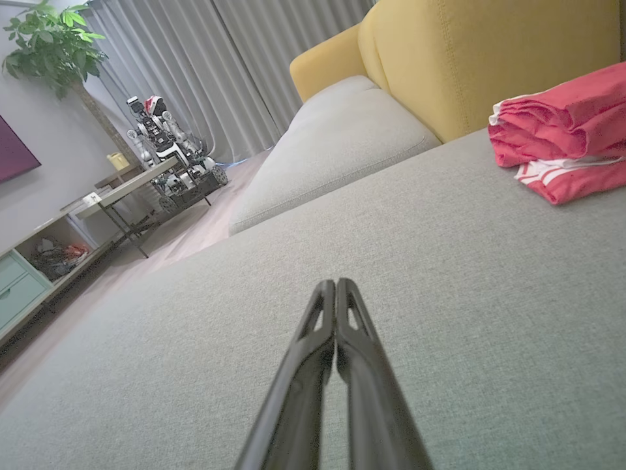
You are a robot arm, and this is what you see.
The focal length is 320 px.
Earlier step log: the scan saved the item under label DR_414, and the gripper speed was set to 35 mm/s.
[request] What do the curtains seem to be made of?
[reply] They seem to be made of fabric.
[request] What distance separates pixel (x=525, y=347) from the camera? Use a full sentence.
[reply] The photo places pixel (x=525, y=347) at a depth of 18.8 centimetres.
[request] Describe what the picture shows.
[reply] A gripper points across a grey sofa with yellow back parts and a folded red cloth on it, with a plant, curtains, a table and a robot-like machine in the background.
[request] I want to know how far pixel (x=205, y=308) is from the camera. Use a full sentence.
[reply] The photo places pixel (x=205, y=308) at a depth of 39.1 centimetres.
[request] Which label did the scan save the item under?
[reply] DR_414
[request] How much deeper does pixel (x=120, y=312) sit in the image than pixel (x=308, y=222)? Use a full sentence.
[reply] Taking pixel (x=308, y=222) as the reference, pixel (x=120, y=312) is farther away by 7.1 centimetres.
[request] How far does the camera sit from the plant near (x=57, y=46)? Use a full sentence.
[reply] The camera depth at the plant near (x=57, y=46) is 313.2 centimetres.
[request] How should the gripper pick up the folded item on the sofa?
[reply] Pinch several layers gently and lift slowly
